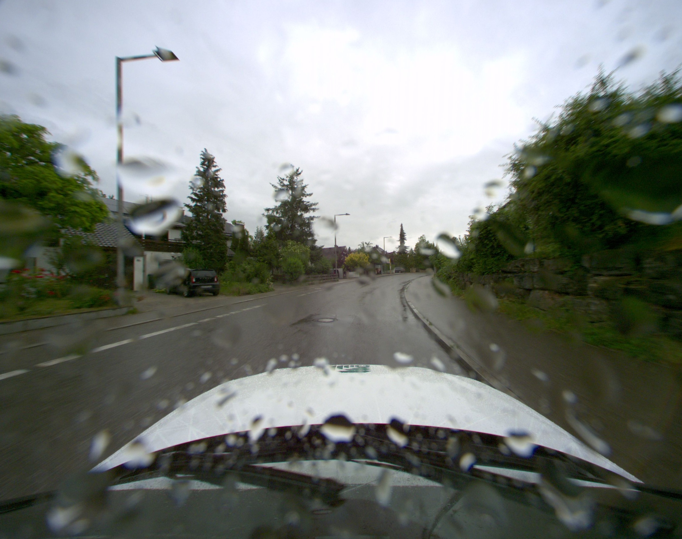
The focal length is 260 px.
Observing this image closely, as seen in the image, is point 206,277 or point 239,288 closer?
point 206,277

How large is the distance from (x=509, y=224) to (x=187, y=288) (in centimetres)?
1406

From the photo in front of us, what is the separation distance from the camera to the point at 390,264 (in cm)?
5658

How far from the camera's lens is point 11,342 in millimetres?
4981

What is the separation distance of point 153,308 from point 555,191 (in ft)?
41.3

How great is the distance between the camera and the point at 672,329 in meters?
3.58

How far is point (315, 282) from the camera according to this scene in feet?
82.3

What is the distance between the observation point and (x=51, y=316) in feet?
20.8

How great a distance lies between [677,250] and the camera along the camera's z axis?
3740 millimetres

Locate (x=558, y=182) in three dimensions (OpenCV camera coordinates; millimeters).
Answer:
(4368, -1736, 5234)

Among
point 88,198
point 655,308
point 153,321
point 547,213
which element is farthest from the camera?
point 88,198

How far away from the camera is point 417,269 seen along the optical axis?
75139mm

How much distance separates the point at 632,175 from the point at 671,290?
1.97m

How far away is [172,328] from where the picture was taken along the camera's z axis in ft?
21.2

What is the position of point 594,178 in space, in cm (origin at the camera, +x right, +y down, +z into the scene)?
(475, -168, 487)

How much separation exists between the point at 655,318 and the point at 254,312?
30.4 ft

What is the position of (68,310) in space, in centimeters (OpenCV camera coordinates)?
(-751, 113, 691)

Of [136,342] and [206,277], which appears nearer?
[136,342]

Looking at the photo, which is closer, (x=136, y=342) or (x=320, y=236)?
(x=136, y=342)

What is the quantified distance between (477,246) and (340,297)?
7.08 meters

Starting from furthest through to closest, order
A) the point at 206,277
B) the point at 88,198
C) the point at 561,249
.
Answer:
the point at 206,277 > the point at 88,198 > the point at 561,249

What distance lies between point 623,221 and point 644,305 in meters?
1.98

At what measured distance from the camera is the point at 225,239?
70.6 ft
